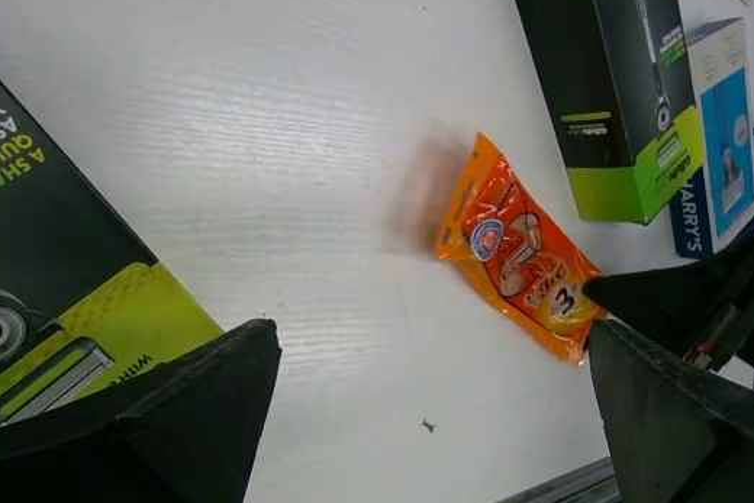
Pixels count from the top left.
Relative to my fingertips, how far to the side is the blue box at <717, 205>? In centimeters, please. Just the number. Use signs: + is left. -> -23.7
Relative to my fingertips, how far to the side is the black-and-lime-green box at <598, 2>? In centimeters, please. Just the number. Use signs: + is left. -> -8.8
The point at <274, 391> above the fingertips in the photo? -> no
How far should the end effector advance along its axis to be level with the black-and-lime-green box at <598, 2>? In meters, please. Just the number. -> 0.238
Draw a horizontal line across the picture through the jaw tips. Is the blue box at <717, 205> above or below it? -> above
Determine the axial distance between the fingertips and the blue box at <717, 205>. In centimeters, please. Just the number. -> 27.3
